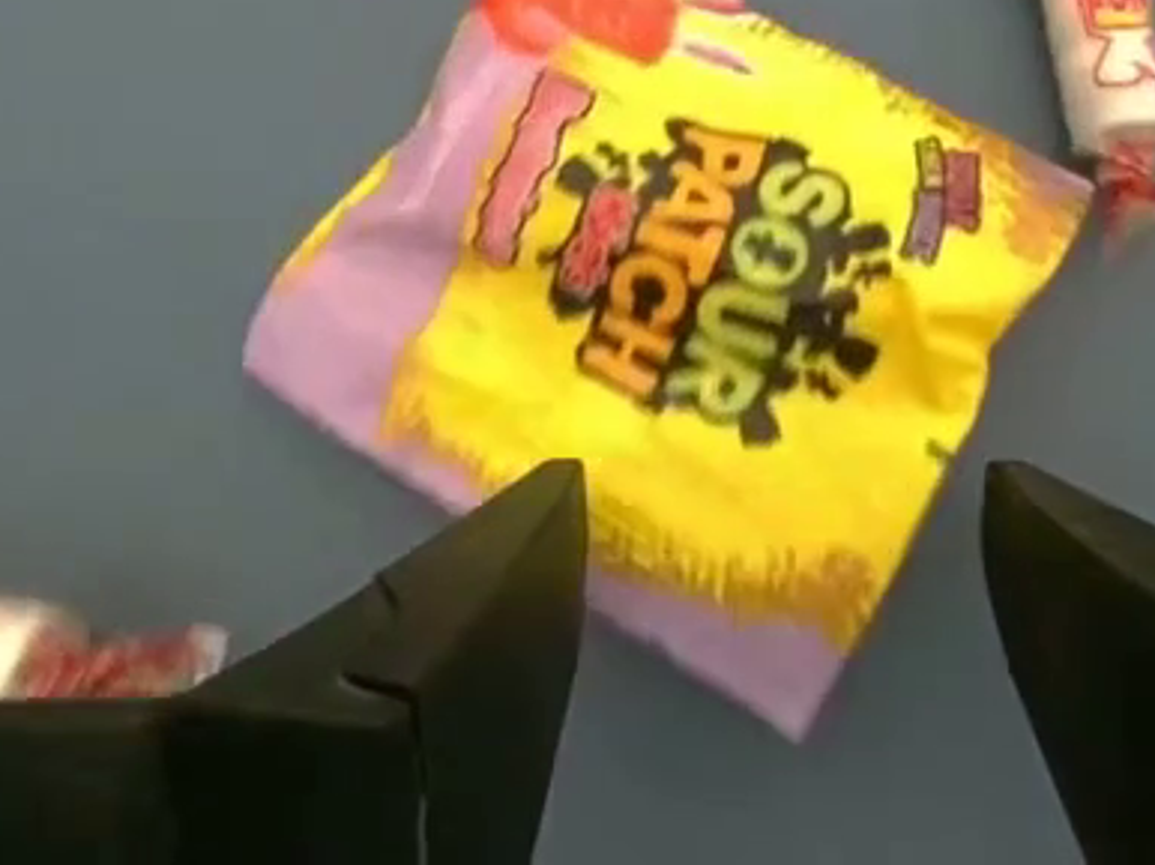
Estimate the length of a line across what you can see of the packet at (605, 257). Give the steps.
Real span ≈ 7.7 cm
Edges: (407, 136), (944, 463)
Apparent span = √((944 - 407)² + (463 - 136)²) = 629 px
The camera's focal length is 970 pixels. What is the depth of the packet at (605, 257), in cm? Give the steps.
Distance from the camera = focal length · real span / apparent span = 970 · 7.7 / 629 = 11.9 cm
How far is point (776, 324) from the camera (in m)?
0.11
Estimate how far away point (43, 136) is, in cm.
12.9
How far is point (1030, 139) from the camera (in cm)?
12.9
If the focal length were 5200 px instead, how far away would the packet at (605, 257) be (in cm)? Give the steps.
Distance from the camera = focal length · real span / apparent span = 5200 · 7.7 / 629 = 63.7 cm
